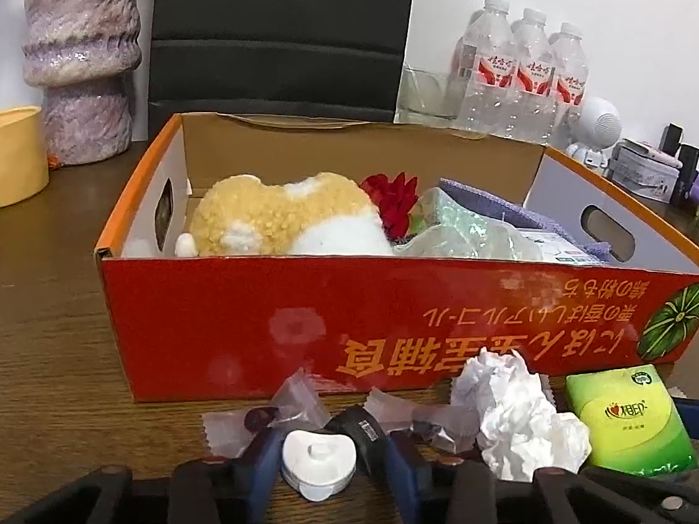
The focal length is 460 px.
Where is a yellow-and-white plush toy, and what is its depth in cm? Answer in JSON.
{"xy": [321, 215], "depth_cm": 22.5}
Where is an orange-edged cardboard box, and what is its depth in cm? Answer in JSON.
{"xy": [211, 327], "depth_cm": 16.1}
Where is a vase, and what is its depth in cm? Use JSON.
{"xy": [80, 0], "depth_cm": 30.5}
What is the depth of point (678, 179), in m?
0.607
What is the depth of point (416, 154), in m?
0.366
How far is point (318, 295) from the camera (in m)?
0.160
